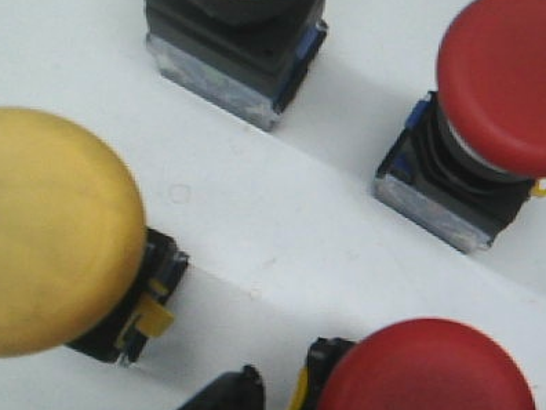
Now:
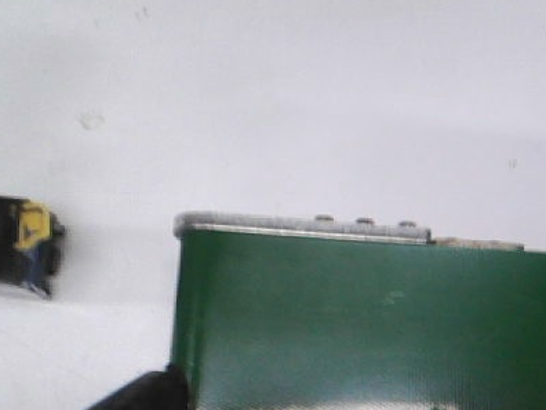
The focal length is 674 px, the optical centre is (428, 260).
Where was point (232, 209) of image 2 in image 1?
out of view
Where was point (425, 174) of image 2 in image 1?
out of view
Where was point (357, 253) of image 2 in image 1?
out of view
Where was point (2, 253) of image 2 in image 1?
[516, 190]
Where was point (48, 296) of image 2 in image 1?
[470, 249]
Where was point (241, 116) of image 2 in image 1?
out of view
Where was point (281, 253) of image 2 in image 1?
out of view
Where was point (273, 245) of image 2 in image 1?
out of view
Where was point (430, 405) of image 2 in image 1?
out of view
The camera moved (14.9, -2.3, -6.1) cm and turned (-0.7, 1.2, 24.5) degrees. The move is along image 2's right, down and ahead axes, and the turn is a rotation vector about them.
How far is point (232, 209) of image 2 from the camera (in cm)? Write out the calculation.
Same point in image 1: out of view, so can't triangulate
Depth by eye ~ 28.2 cm
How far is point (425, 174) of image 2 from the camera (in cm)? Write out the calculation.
Same point in image 1: out of view, so can't triangulate
Depth by eye ~ 30.3 cm
